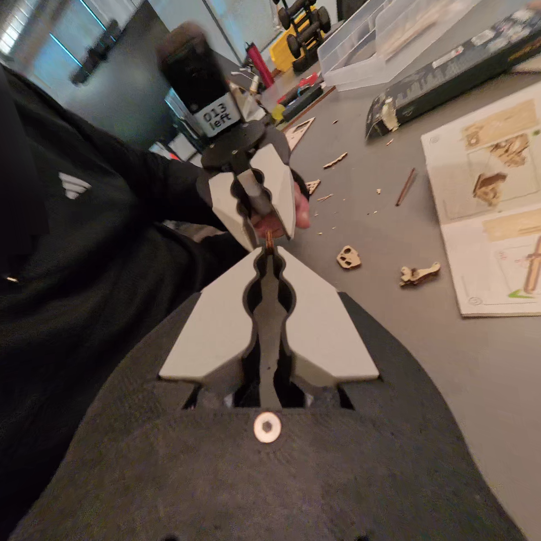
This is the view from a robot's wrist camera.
distance from camera to the surface at (210,163)? (Unit: mm) Number only. Answer: 224
i need the depth for the surface at (433,271)
(Unit: mm) Number only. Answer: 175
The surface at (255,501) or the surface at (56,215): which one is nearer the camera? Answer: surface at (255,501)
Which of the two, the surface at (48,464) or the surface at (101,212), is further from the camera? Answer: surface at (101,212)
The surface at (490,243) — depth? (Unit: mm) Number only. Answer: 168
